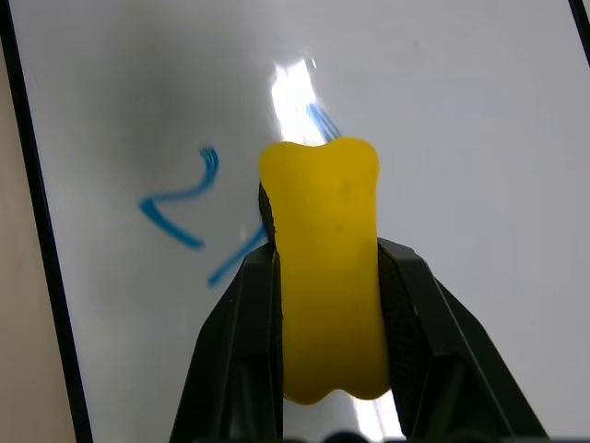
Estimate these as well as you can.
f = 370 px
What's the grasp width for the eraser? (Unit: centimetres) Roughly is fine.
Somewhere near 2 centimeters.

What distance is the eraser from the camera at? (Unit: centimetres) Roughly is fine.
Close to 8 centimeters.

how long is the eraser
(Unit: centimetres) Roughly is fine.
Probably 6 centimeters.

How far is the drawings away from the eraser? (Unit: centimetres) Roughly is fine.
Roughly 6 centimeters.

